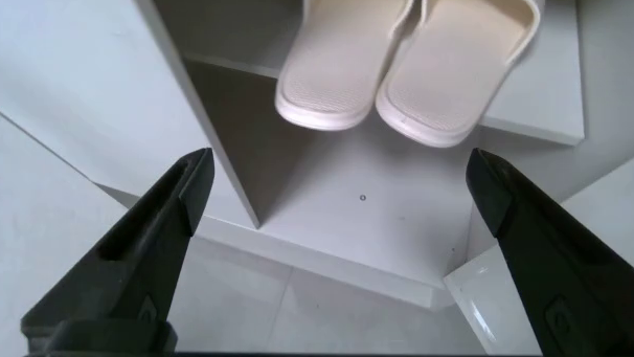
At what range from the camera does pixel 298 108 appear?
0.773 ft

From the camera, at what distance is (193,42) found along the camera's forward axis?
30.4cm

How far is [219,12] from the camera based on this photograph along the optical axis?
31.9 cm

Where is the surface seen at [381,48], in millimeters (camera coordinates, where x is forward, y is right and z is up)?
(256, 48, 98)

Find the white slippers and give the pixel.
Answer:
(409, 53)

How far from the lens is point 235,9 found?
1.046 feet

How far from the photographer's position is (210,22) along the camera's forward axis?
314 mm

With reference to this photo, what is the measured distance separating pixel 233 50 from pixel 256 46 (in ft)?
0.066

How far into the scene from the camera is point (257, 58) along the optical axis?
11.13 inches

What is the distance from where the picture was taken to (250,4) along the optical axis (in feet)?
1.052

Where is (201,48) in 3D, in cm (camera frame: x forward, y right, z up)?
(29.8, -10.1, 11.3)

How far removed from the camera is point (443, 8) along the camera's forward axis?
27.3cm
